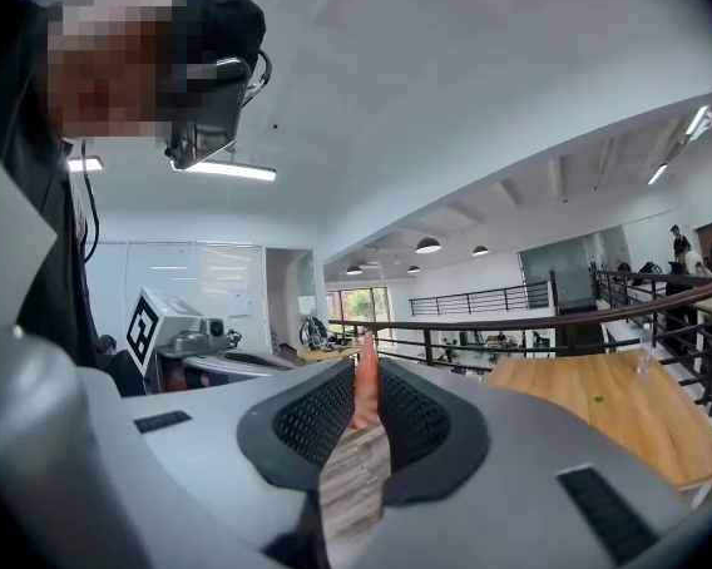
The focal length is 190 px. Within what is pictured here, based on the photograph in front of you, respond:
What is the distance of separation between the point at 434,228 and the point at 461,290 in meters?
2.461

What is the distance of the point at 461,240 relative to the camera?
5894mm

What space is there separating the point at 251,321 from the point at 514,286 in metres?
6.583

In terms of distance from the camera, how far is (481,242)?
535.4cm

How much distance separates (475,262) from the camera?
564.5cm

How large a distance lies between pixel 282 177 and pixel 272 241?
3.475ft

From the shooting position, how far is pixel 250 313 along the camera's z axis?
8.083 feet

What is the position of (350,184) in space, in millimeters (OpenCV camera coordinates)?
(-93, -1436, 2530)

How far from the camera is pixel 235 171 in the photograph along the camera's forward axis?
1457mm

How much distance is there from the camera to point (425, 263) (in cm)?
721.2

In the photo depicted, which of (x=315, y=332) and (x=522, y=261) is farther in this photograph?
(x=522, y=261)

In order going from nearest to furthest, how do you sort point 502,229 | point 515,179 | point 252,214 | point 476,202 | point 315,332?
point 315,332
point 252,214
point 515,179
point 476,202
point 502,229

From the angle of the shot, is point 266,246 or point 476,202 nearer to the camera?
point 266,246

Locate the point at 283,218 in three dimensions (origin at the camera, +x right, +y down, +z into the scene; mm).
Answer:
(-1166, -1044, 2856)

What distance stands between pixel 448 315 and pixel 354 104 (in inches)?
269.37

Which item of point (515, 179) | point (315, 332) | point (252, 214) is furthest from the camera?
point (515, 179)

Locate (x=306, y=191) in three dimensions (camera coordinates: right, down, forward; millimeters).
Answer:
(-876, -1612, 3039)

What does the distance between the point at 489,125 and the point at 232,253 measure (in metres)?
3.205

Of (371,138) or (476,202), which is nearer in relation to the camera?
(371,138)

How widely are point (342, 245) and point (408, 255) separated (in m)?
4.821

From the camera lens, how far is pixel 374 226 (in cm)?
210.9

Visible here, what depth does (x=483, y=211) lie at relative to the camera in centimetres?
451.5

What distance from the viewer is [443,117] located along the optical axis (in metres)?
1.258
